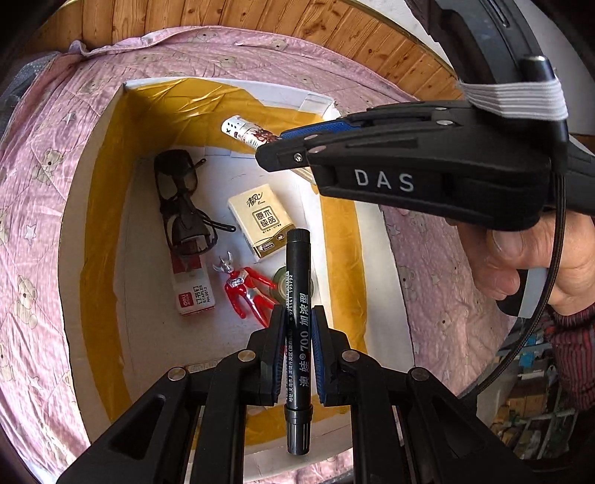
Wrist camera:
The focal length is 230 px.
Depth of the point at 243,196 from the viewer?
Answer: Looking through the camera, the point at 243,196 is about 0.236m away.
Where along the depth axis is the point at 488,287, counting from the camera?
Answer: The point at 488,287 is at a depth of 0.101m.
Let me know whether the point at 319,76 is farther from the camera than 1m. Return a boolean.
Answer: False
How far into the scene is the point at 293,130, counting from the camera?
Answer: The point at 293,130 sits 0.139m from the camera.
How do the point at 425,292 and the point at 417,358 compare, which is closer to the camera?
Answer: From the camera's viewpoint, the closer of the point at 425,292 and the point at 417,358 is the point at 417,358.
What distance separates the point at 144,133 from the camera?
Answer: The depth of the point at 144,133 is 0.184m.
